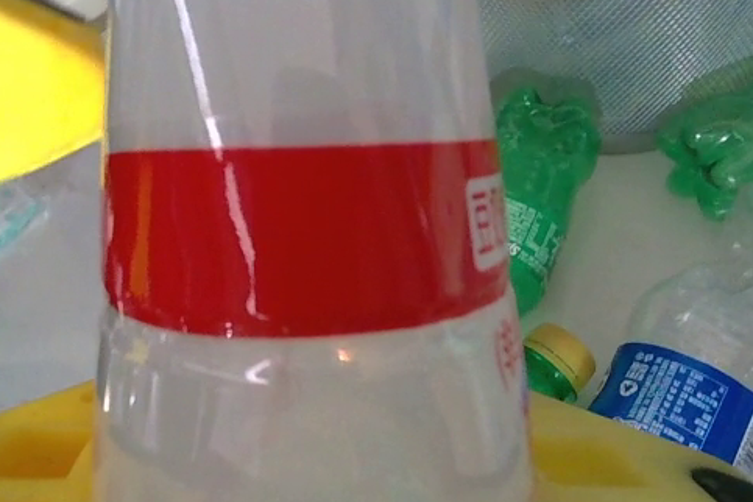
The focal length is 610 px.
1. Current distance from fingertips to the blue label at pixel [658, 390]?
A) 0.34 m
B) 0.11 m
C) 0.19 m
D) 0.59 m
C)
2. Estimate depth: the white-capped bottle at pixel [312, 385].
A) 0.07 m
B) 0.03 m
C) 0.05 m
C)
3. How much approach distance remains between the fingertips and the green bottle at pixel [547, 141]?
A) 0.12 m
B) 0.22 m
B)
4. I want to point straight at the white-capped bottle at pixel [312, 385]. In my camera view, up or down?
A) up
B) down
A)
5. State whether the green bottle at pixel [547, 141] appears left or right of the gripper.
A) left
B) right
B)
